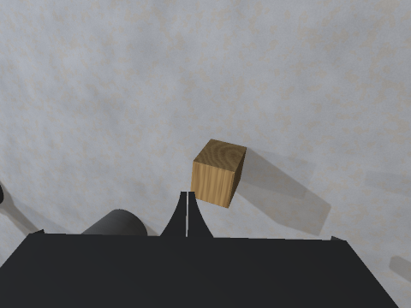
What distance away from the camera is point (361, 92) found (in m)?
0.181

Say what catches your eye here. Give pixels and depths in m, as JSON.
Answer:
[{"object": "block", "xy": [217, 172], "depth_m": 0.190}]

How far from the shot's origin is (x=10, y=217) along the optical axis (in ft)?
1.394

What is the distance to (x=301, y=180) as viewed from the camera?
0.222m

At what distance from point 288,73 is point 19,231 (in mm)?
501

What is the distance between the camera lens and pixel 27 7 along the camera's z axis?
234 millimetres

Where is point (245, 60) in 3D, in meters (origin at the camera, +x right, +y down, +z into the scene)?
(0.029, -0.069, 0.194)

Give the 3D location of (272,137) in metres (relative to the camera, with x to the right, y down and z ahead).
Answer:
(0.053, -0.013, 0.213)

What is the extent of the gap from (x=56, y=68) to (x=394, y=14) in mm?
276

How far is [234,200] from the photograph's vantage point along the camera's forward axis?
9.96 inches

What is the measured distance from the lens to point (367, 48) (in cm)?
16.9

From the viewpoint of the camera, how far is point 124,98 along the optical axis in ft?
0.796

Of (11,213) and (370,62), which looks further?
(11,213)

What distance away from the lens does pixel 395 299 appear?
9.55 inches

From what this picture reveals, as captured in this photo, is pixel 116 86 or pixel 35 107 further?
pixel 35 107

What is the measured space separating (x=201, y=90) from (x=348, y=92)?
105mm

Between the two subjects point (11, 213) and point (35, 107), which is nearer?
point (35, 107)

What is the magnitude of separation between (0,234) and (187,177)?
0.449 meters
